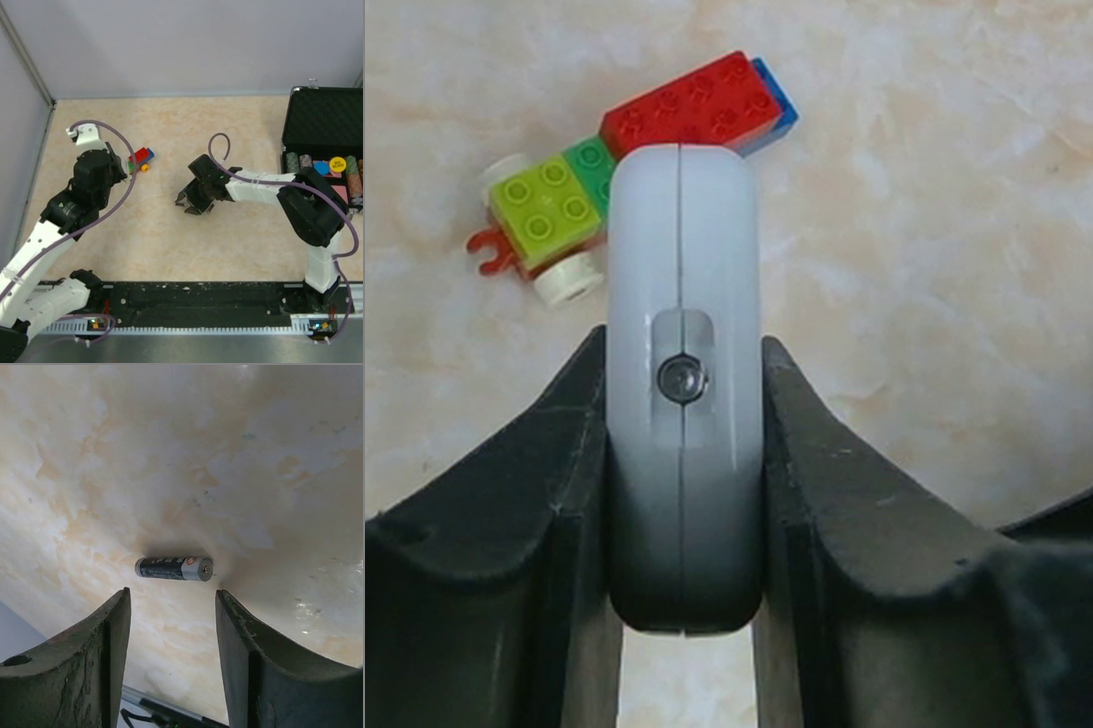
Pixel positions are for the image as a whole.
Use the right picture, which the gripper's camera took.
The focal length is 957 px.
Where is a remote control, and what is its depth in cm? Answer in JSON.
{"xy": [681, 237], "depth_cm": 10.5}
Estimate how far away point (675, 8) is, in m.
0.457
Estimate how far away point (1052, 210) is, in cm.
46.3
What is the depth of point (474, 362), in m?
0.385
